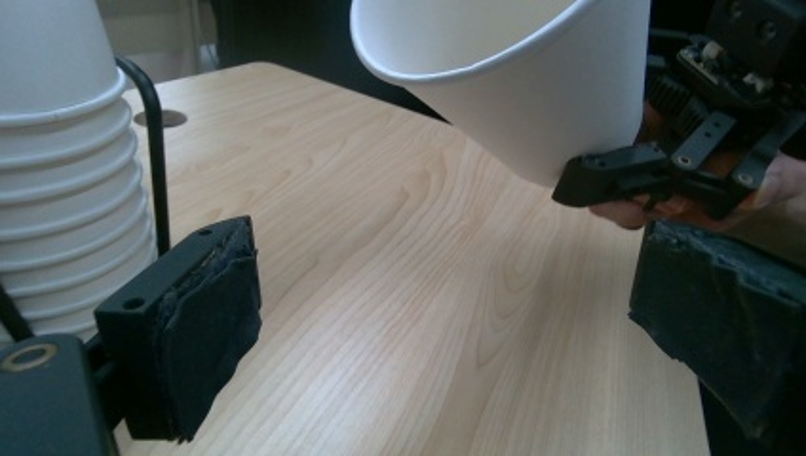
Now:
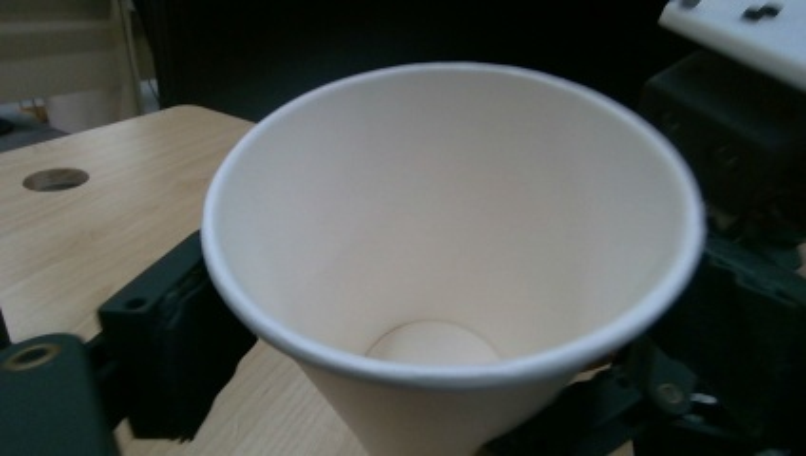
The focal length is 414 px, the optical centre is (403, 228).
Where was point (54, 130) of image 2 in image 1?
hidden
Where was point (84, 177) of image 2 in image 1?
[183, 119]
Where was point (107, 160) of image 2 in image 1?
[200, 105]
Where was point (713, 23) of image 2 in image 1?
out of view
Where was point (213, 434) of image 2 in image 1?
[322, 332]
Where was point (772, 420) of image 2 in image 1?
on the gripper
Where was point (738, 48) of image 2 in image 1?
out of view
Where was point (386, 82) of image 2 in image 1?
out of view
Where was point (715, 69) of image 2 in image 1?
out of view
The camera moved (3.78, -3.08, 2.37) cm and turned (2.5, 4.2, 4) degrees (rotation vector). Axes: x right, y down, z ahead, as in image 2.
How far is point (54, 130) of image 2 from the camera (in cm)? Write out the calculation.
Same point in image 1: hidden, so can't triangulate
Estimated depth ≈ 182.5 cm
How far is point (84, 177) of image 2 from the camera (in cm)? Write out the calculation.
Same point in image 1: (183, 119)
Lens distortion: small
Without the rotation = (183, 119) rotated by (-2.5, -4.2, -4) degrees = (138, 151)
Parallax in x = 138 - 84 = 54 px
Pixels from centre = 138 - 403 = -265 px
Depth = (focal length · move right - pixels from centre · move ahead) / parallax = (414 · 3.78 - (-265) · 2.37) / 54 = (1564.92 - (-628.05)) / 54 = 2192.97 / 54 = 40.6 cm
